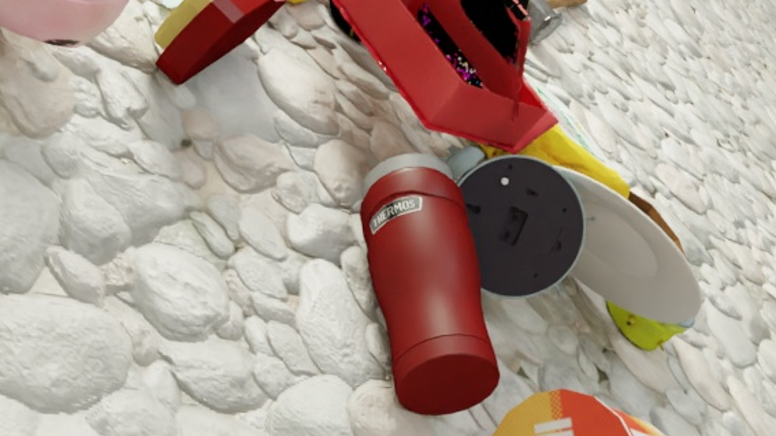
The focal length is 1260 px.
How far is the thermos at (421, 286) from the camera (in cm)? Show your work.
Edge pixels: (401, 156), (452, 413)
Physical size across the view ≈ 20.3 cm
Size in pixels = sqrt((452 - 401)^2 + (413 - 156)^2) = 262 px
Distance = focal length * physical size / size in pixels = 1260 * 20.3 / 262 = 97.6 cm
